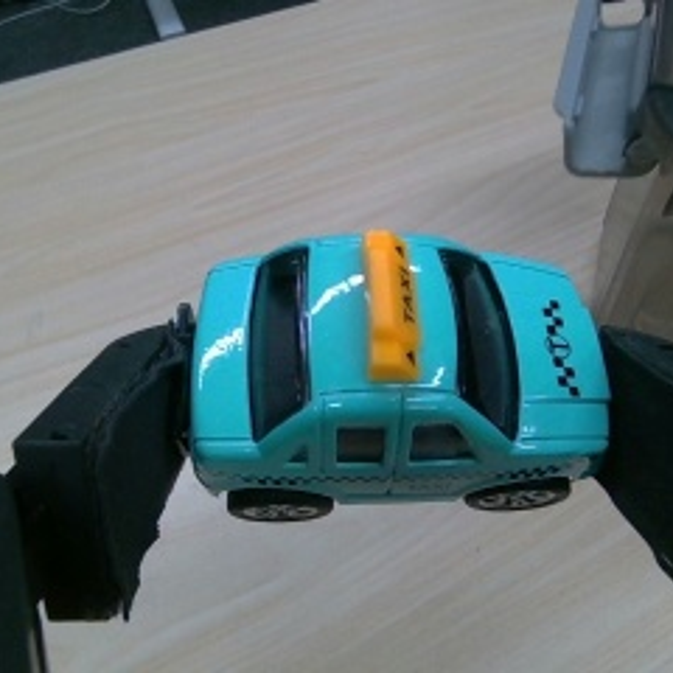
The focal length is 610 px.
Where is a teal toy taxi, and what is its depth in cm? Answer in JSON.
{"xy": [399, 382], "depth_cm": 7.7}
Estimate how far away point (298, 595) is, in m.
0.207
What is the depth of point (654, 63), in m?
0.170
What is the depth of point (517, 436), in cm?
8.2
